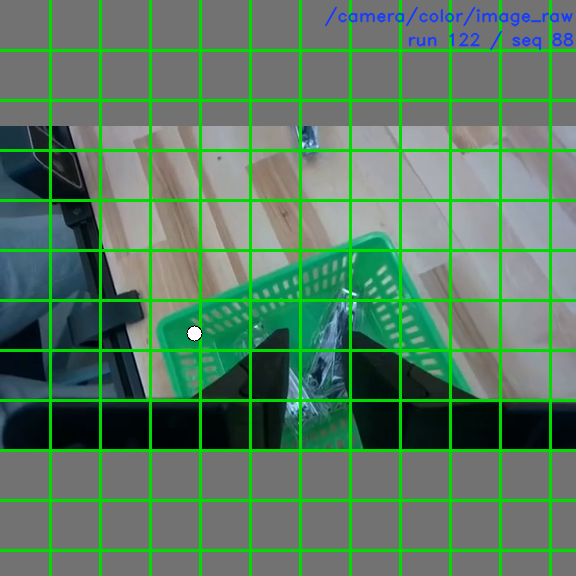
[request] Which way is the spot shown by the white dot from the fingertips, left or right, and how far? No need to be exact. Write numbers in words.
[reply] Left three inches
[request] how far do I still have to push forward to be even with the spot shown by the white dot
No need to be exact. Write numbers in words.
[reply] Three inches
